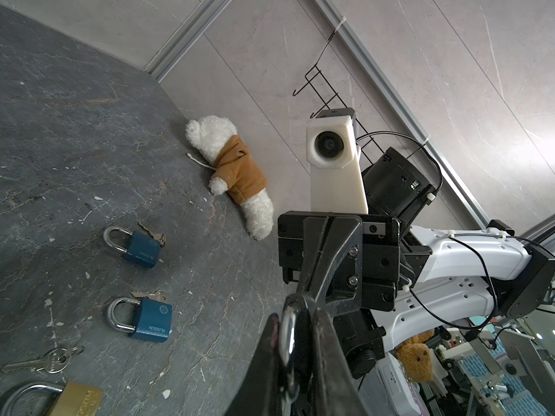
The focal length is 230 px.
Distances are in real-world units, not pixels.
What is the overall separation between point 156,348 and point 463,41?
0.84 m

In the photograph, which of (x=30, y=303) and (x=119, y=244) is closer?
(x=30, y=303)

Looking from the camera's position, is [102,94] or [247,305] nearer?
[247,305]

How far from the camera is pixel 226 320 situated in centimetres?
36.3

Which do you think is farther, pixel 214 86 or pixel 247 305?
pixel 214 86

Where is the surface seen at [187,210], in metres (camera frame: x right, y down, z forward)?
(-0.159, 0.003, 0.441)

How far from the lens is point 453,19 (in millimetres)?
530

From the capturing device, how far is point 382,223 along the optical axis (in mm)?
185

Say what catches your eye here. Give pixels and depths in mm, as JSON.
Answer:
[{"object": "loose key", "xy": [45, 362], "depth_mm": 200}, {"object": "shiny shackle", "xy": [287, 335], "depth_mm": 77}]

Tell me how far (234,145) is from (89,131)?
11.06 inches

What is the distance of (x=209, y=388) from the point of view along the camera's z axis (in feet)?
0.93

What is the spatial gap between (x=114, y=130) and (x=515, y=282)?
0.68m

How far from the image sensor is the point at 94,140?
0.37 metres

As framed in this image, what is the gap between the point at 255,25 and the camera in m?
0.64

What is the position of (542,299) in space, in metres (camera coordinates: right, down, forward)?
(0.411, 0.133, 0.332)

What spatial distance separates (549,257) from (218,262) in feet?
1.64

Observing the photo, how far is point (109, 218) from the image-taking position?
1.031 ft

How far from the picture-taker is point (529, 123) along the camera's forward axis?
535mm
